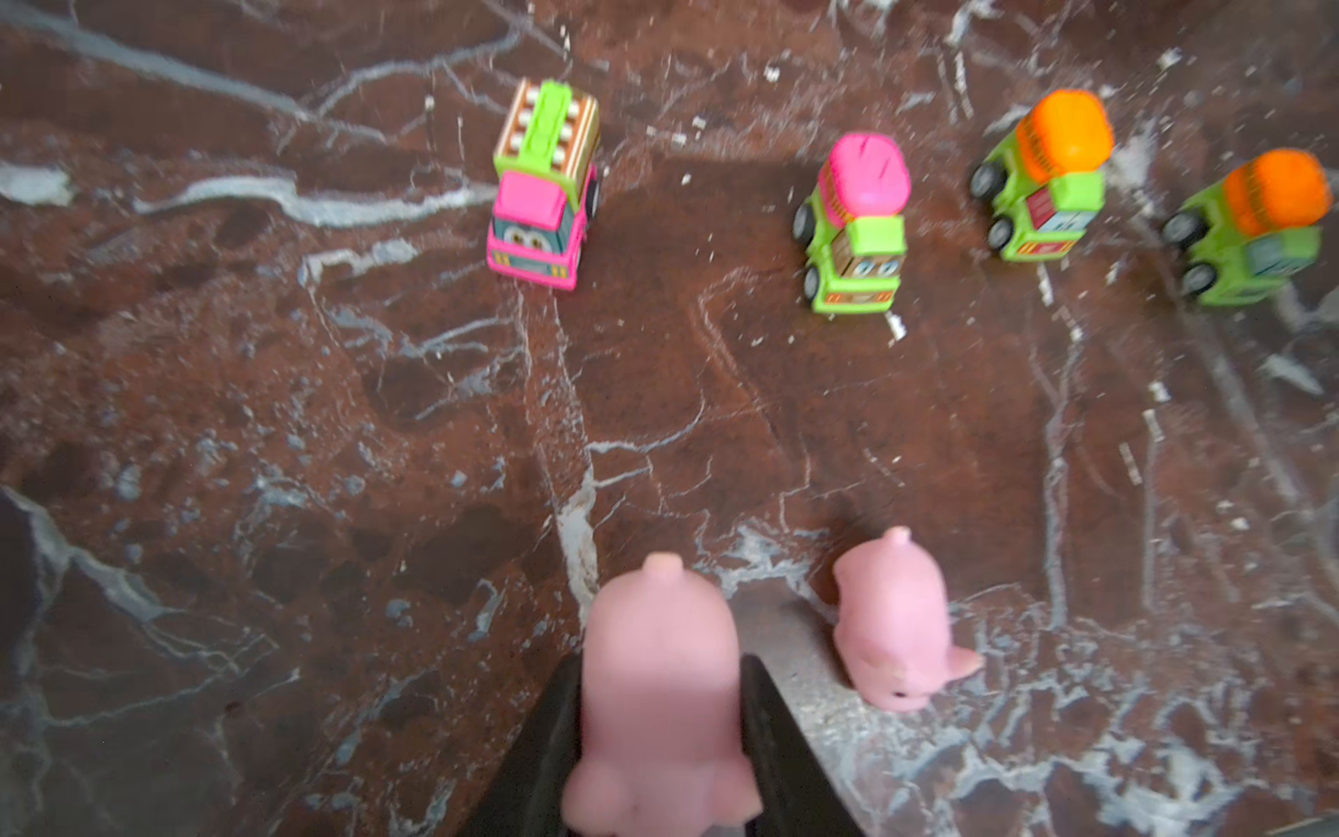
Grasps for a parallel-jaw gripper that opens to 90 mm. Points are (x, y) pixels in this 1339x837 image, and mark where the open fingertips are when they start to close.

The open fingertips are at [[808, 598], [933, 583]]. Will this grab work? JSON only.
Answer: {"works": true}

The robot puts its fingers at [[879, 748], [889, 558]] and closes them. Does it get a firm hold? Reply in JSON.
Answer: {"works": false, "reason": "finger_hits_object"}

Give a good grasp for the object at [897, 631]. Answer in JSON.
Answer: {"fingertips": [[838, 497], [913, 741]]}

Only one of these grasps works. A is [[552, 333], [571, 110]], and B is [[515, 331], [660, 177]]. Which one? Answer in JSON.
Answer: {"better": "A", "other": "slips"}

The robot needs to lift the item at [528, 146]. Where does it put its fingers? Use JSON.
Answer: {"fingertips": [[480, 190], [621, 234]]}

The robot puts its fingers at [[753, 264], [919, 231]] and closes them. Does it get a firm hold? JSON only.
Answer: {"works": true}

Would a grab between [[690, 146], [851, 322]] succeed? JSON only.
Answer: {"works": false, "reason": "slips"}

